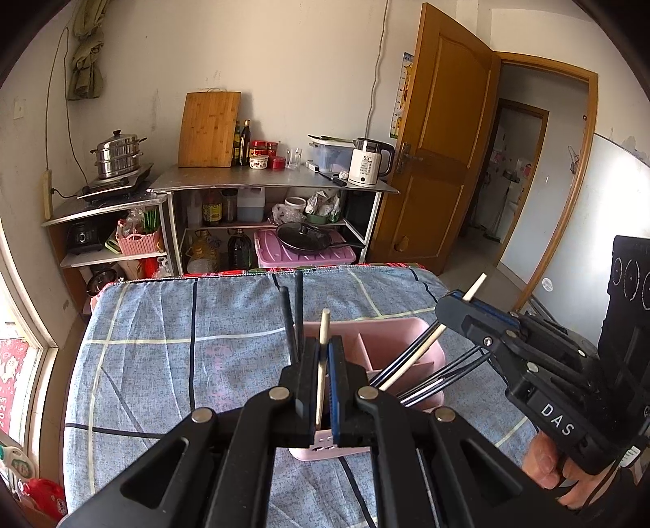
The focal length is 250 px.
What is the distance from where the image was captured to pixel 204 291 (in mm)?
421

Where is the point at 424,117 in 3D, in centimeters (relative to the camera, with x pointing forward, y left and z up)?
(108.3, -56.9, 89.0)

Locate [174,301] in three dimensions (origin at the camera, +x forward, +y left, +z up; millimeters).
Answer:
(387, 258, -39)

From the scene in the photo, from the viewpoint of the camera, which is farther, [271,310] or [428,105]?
[428,105]

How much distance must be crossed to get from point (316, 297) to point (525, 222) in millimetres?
2744

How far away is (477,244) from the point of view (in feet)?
9.467

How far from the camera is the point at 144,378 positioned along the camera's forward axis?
26.3 centimetres

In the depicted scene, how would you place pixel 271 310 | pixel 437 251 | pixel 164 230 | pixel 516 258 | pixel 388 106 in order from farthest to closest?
pixel 516 258 > pixel 437 251 > pixel 388 106 > pixel 164 230 > pixel 271 310

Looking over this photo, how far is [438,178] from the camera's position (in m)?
1.363

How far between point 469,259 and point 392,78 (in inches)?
80.10

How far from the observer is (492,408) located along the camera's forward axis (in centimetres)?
29.3

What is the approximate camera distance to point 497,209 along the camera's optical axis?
303.0 centimetres

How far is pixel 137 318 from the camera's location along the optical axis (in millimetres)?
339

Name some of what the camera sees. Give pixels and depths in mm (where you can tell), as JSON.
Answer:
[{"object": "pink utensil holder", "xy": [406, 345]}, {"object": "cutting board", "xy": [208, 128], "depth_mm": 1043}, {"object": "pale wooden chopstick", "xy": [323, 325]}, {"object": "wooden door", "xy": [439, 134], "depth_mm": 1168}, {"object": "steamer pot", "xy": [117, 154]}, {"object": "steel table", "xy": [275, 181], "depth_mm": 1034}]

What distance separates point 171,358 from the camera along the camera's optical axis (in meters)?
0.303

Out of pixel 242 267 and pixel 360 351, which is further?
pixel 242 267

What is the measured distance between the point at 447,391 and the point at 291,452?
0.249 metres

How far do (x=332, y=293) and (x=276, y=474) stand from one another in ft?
1.086
